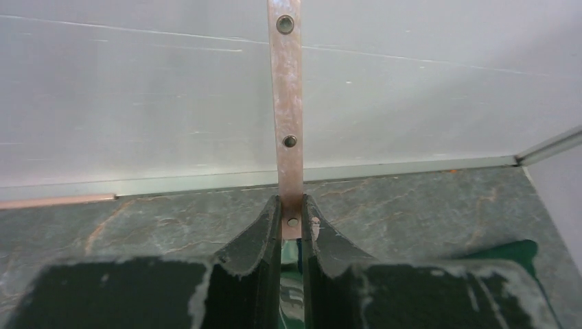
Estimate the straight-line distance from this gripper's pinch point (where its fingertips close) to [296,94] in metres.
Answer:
0.056

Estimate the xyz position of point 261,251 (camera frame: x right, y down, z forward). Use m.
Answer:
(-0.010, 0.024, 0.082)

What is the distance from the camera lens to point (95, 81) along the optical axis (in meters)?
0.228

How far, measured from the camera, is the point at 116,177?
368mm

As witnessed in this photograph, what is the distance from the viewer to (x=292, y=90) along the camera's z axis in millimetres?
118

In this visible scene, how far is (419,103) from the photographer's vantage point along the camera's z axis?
363mm

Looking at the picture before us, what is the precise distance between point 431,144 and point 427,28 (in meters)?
0.292

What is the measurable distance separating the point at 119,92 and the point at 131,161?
0.414 feet

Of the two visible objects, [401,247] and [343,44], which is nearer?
[343,44]

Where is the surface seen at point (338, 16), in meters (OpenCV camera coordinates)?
(0.032, -0.111, 0.220)

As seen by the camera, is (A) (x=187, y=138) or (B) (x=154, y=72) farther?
(A) (x=187, y=138)

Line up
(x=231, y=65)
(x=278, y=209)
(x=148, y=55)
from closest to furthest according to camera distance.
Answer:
(x=278, y=209) < (x=148, y=55) < (x=231, y=65)

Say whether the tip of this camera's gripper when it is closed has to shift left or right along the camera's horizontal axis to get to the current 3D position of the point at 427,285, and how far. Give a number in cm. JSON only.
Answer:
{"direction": "right", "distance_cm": 1.6}

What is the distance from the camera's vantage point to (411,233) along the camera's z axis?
485 millimetres

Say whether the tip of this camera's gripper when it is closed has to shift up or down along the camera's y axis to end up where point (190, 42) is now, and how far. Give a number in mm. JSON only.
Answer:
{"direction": "up", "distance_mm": 107}

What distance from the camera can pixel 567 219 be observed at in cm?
62.2

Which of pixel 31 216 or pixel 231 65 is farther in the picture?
pixel 31 216

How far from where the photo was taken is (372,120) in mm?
380

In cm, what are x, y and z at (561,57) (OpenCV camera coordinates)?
(30.3, -12.4, 33.6)

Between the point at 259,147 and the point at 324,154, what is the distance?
0.110m

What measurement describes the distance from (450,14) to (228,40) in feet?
0.591

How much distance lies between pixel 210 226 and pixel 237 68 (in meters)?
0.221

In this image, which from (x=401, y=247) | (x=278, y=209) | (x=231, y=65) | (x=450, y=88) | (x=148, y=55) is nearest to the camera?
(x=278, y=209)

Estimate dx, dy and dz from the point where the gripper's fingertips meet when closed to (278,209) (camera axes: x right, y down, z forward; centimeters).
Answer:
(-0.5, 0.0, -2.5)

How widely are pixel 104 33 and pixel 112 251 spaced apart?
0.252 meters

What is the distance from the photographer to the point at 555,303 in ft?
1.716

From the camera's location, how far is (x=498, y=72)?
0.337 metres
